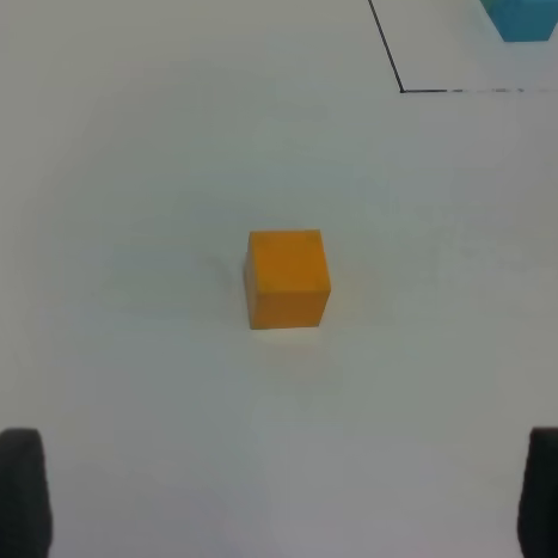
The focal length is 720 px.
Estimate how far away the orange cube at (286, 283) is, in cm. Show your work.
Actual span ≈ 5.2 cm
Opposite edges: (285, 231), (288, 328)
Apparent span = sqrt((288 - 285)^2 + (328 - 231)^2) = 97 px
Depth = focal length * actual span / apparent span = 720 * 5.2 / 97 = 38.6 cm
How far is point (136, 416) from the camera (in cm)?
35.0
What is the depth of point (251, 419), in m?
0.35
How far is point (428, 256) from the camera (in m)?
0.44
